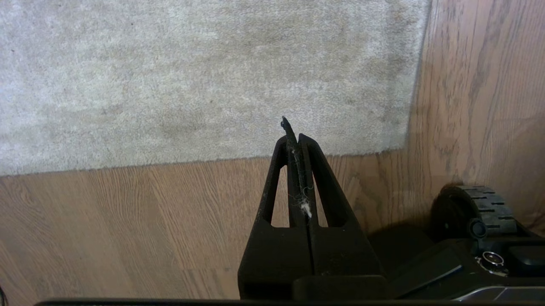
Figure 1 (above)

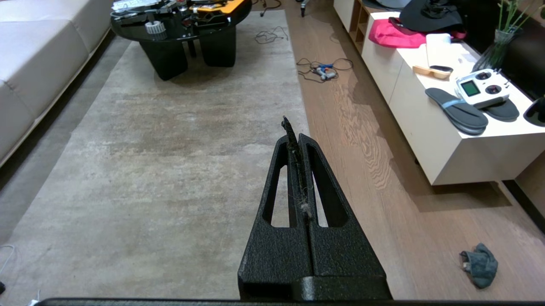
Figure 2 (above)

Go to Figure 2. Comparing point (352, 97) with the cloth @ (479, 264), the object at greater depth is point (352, 97).
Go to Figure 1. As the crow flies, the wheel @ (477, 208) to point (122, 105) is 23.8 inches.
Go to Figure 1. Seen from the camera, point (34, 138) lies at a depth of 19.9 inches.
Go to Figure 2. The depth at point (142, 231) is 47.9 inches.
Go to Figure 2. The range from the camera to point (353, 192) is 52.1 inches.
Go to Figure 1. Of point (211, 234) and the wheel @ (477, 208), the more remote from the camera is point (211, 234).
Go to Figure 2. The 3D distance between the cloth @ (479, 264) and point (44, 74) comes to 94.1 inches.
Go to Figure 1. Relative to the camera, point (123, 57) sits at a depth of 17.1 inches.
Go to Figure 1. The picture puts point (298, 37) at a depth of 16.4 inches.
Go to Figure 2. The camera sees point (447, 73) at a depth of 47.2 inches.
